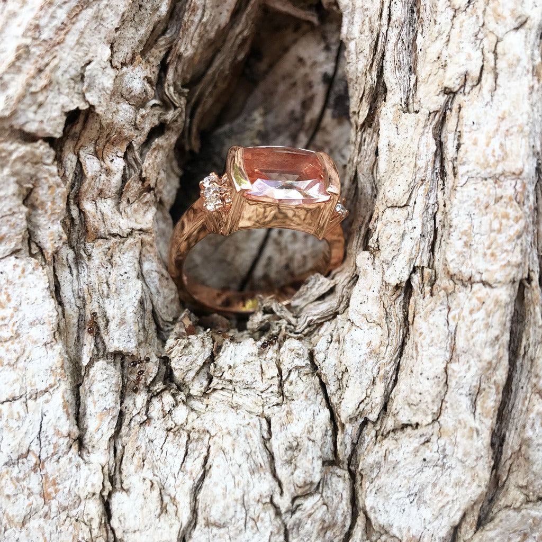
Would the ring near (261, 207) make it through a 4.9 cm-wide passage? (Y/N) Y
